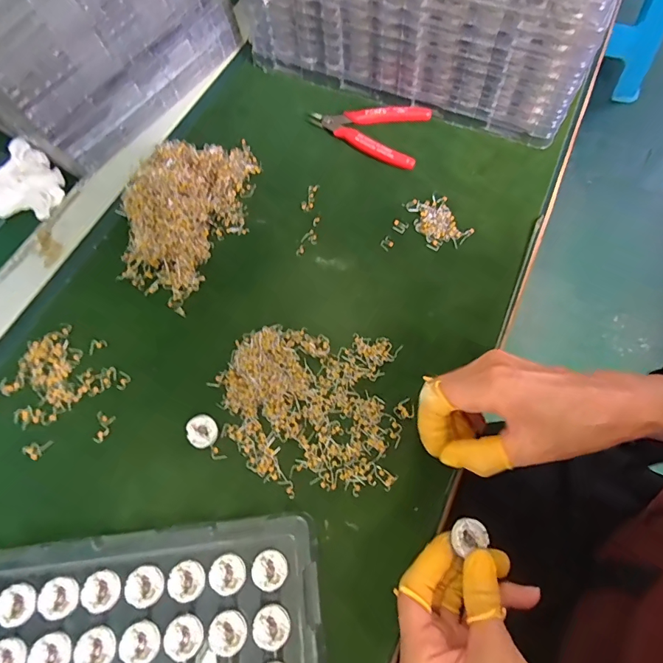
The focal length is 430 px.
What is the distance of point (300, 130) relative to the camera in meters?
0.45

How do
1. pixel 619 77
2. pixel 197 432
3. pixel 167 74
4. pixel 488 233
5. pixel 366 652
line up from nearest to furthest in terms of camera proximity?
pixel 366 652, pixel 197 432, pixel 488 233, pixel 167 74, pixel 619 77

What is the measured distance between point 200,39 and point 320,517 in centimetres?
50.0

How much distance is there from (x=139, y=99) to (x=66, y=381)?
0.984 ft

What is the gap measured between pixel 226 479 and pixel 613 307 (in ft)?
3.81

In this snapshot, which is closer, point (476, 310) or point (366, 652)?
point (366, 652)

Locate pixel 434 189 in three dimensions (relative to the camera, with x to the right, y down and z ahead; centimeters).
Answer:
(10.2, -14.0, 41.5)

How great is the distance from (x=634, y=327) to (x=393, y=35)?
3.451ft

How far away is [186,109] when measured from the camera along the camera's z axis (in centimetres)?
49.2

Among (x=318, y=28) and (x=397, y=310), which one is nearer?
(x=397, y=310)

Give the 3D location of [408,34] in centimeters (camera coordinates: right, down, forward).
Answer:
(7.2, -27.7, 38.5)

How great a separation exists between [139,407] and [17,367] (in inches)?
4.44

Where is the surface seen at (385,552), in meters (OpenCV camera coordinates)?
(0.038, 0.156, 0.308)

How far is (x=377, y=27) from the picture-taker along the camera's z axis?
39.4 centimetres

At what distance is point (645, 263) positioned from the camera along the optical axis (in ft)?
3.77

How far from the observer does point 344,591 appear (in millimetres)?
299

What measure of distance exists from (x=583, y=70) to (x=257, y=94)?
13.04 inches

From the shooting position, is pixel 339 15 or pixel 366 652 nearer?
pixel 366 652

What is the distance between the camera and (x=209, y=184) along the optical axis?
41.9 cm

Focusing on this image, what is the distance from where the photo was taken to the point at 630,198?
45.55 inches

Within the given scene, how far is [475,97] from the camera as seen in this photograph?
0.41 metres

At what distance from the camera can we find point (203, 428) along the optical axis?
337mm

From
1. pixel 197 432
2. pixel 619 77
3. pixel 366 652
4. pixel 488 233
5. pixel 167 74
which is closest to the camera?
pixel 366 652
